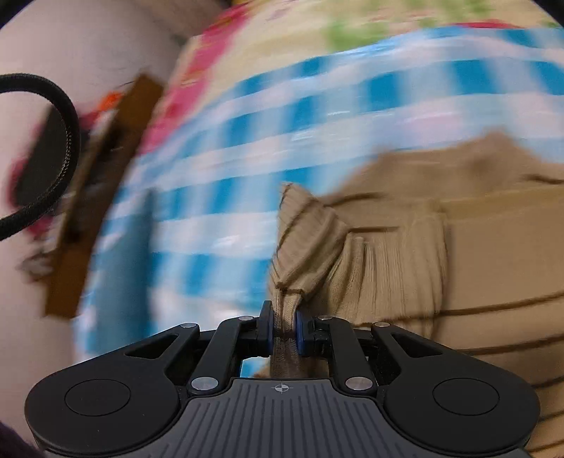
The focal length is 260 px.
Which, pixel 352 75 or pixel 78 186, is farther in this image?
pixel 78 186

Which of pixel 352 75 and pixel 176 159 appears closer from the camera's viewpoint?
pixel 352 75

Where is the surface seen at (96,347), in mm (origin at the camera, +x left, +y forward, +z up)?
(371, 390, -208)

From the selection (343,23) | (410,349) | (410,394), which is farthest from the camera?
(343,23)

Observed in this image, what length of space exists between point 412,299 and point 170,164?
460 mm

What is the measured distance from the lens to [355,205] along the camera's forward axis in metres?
0.202

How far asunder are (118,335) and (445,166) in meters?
0.474

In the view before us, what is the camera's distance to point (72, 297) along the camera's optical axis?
0.899 metres

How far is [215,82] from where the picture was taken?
0.528 metres

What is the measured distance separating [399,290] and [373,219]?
63 mm

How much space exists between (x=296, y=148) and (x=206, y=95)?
1.301 ft

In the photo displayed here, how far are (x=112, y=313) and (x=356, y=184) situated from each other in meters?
0.398

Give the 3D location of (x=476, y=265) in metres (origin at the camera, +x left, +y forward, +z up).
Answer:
(-0.119, 0.131, -0.014)

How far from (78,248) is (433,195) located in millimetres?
1300

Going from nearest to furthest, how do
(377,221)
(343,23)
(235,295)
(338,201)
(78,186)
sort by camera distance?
(377,221), (338,201), (235,295), (343,23), (78,186)

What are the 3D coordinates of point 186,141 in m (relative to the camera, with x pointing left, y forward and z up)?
(0.179, 0.436, 0.186)

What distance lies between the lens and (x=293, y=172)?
286 mm

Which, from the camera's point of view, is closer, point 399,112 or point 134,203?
point 399,112

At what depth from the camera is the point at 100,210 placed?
1002 mm

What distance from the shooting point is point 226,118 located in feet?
1.263

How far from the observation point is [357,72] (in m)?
0.273

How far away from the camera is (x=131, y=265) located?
1.225 ft

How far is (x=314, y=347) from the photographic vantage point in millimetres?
87
